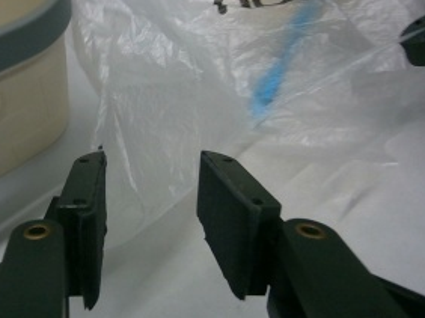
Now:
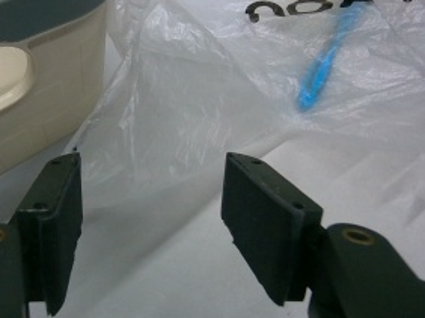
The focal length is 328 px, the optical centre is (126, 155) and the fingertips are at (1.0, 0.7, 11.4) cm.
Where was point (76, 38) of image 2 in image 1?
[34, 72]
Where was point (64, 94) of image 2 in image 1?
[29, 119]
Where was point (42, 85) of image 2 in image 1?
[7, 114]
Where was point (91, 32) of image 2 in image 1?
[48, 66]
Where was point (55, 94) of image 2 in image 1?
[20, 120]
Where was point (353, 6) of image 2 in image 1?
out of view
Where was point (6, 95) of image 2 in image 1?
out of view
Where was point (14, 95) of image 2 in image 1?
out of view
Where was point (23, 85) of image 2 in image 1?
out of view
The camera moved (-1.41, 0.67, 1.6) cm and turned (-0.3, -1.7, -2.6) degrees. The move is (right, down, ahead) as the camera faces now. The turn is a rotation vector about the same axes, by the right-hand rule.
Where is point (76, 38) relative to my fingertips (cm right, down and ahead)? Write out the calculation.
Same point in image 1: (34, 72)
Lens distortion: small
Without the rotation = (34, 72) rotated by (0.3, 1.7, 2.6) degrees = (48, 67)
Shift in y = 67 - 38 = 29 px
Pixels from centre = 67 - 155 = -88 px
Depth = (focal length * move down - pixels from centre * move ahead) / shift = (328 * 0.67 - (-88) * 1.6) / 29 = (219.76 - (-140.8)) / 29 = 360.56 / 29 = 12.4 cm
Right of the camera = (x - centre x) * depth / focal length = (76 - 126) * 12.4 / 328 = -1.9 cm
Down from the camera = (y - centre y) * depth / focal length = (38 - 155) * 12.4 / 328 = -4.4 cm
From the fingertips = (right, down, depth) - fingertips = (-1.9, -4.4, 12.4) - (1.0, 0.7, 11.4) = (-2.9, -5.1, 1.0) cm
Between the fingers? no
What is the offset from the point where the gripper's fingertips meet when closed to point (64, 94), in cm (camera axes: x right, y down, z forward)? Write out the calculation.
Same point in image 1: (29, 119)
Lens distortion: small
Without the rotation = (29, 119) rotated by (0.3, 1.7, 2.6) degrees = (41, 113)
Shift in x = 41 - 64 = -23 px
Pixels from centre = 41 - 126 = -85 px
Depth = (focal length * move right - pixels from centre * move ahead) / shift = (328 * (-1.41) - (-85) * 1.6) / (-23) = (-462.48 - (-136)) / (-23) = -326.48 / (-23) = 14.2 cm
Right of the camera = (x - centre x) * depth / focal length = (64 - 126) * 14.2 / 328 = -2.7 cm
Down from the camera = (y - centre y) * depth / focal length = (94 - 155) * 14.2 / 328 = -2.6 cm
From the fingertips = (right, down, depth) - fingertips = (-2.7, -2.6, 14.2) - (1.0, 0.7, 11.4) = (-3.7, -3.3, 2.8) cm
Between the fingers? no
